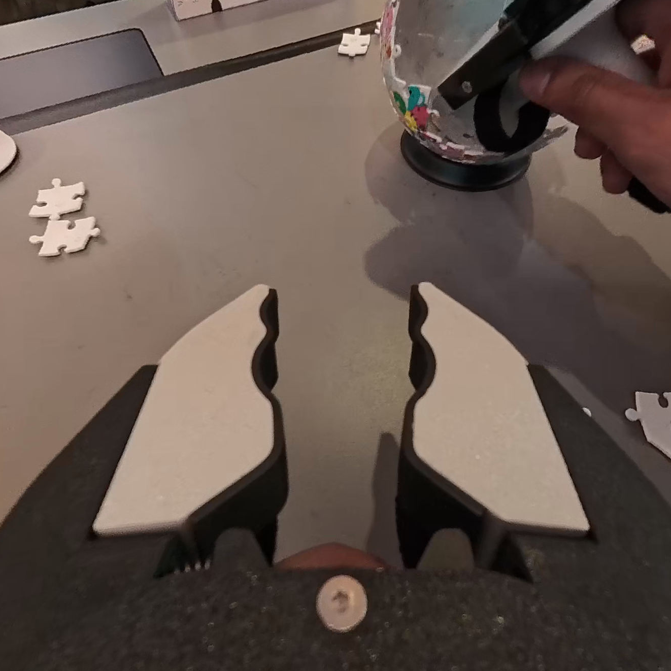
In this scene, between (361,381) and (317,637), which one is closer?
(317,637)

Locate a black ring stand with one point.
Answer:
[462,169]

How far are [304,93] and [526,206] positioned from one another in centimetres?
19.6

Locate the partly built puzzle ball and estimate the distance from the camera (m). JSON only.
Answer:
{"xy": [441, 5], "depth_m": 0.185}

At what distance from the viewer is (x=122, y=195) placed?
0.897 feet

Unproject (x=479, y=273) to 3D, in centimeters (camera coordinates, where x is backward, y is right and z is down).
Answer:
(-23.2, 8.4, -3.8)

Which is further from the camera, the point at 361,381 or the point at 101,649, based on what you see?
the point at 361,381

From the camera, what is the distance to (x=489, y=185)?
26.0cm

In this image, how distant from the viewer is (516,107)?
194 millimetres

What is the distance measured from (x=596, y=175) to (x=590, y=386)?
0.158 meters

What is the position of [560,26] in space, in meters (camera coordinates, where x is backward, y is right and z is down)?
(-0.142, 0.083, -0.115)

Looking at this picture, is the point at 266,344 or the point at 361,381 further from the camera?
the point at 361,381

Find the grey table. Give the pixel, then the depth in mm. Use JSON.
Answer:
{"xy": [230, 158], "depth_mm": 287}

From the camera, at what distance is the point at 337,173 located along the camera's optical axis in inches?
10.86

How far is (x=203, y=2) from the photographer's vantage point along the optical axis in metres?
0.375

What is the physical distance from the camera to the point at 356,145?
28.9cm

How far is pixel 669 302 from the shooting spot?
218mm

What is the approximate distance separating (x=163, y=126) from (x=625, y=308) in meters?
0.334

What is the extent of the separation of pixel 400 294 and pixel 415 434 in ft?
0.523

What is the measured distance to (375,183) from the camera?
270 millimetres
